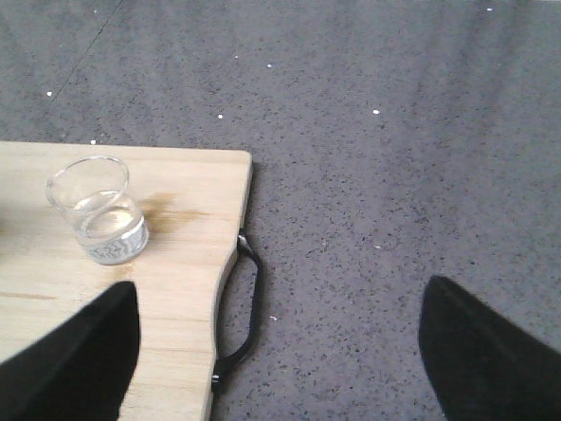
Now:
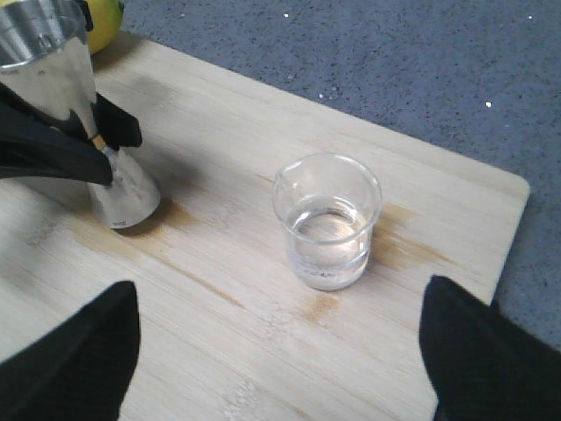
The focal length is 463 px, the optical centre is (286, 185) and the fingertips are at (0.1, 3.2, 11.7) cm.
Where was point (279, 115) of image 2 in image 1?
[56, 160]
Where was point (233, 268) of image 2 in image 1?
[41, 276]
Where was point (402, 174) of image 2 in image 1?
[163, 172]
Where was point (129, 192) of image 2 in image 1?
out of view
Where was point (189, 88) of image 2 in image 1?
out of view
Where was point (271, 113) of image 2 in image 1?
[49, 161]
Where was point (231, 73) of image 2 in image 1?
[6, 142]
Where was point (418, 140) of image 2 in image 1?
[169, 148]
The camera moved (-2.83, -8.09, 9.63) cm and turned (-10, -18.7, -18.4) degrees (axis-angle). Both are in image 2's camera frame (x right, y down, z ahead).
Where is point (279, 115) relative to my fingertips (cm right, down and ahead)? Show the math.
Same point in image 1: (56, 160)
Lens distortion: small
Without the rotation = (56, 160) rotated by (10, 18.7, 18.4) degrees = (247, 40)
Disparity in y = 40 - 115 = -75 px
Pixels from centre = 40 - 185 = -145 px
Depth = (focal length * move down - pixels from centre * move ahead) / disparity = (463 * (-8.09) - (-145) * 9.63) / (-75) = (-3745.67 - (-1396.35)) / (-75) = -2349.32 / (-75) = 31.3 cm
Right of the camera = (x - centre x) * depth / focal length = (279 - 286) * 31.3 / 463 = -0.5 cm
Down from the camera = (y - centre y) * depth / focal length = (115 - 185) * 31.3 / 463 = -4.7 cm
From the fingertips = (right, down, depth) - fingertips = (-0.5, -4.7, 31.3) - (0.1, 3.2, 11.7) = (-0.6, -7.9, 19.6) cm
Would closing now pinch that exact spot? no
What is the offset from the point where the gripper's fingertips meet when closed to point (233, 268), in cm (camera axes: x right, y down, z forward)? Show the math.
Same point in image 1: (41, 276)
Lens distortion: small
Without the rotation = (41, 276) rotated by (10, 18.7, 18.4) degrees = (208, 140)
Disparity in y = 140 - 268 = -128 px
Pixels from centre = 140 - 185 = -45 px
Depth = (focal length * move down - pixels from centre * move ahead) / disparity = (463 * (-8.09) - (-45) * 9.63) / (-128) = (-3745.67 - (-433.35)) / (-128) = -3312.32 / (-128) = 25.9 cm
Right of the camera = (x - centre x) * depth / focal length = (233 - 286) * 25.9 / 463 = -3.0 cm
Down from the camera = (y - centre y) * depth / focal length = (268 - 185) * 25.9 / 463 = 4.6 cm
From the fingertips = (right, down, depth) - fingertips = (-3.0, 4.6, 25.9) - (0.1, 3.2, 11.7) = (-3.1, 1.4, 14.2) cm
Would closing now pinch that exact spot? no
